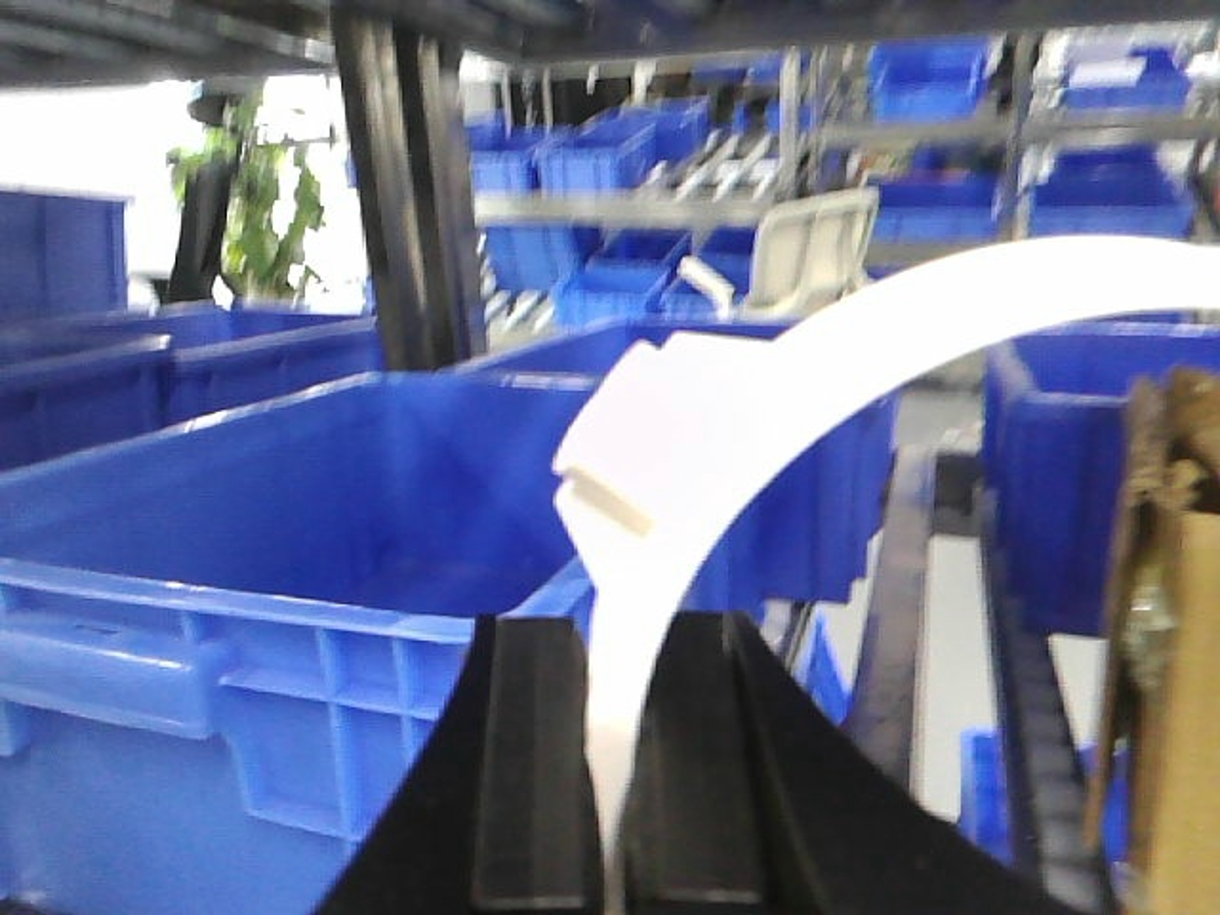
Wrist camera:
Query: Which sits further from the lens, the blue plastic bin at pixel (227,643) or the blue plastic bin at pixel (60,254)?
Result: the blue plastic bin at pixel (60,254)
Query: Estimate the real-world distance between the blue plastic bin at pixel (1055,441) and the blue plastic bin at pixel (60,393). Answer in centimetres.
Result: 71.9 cm
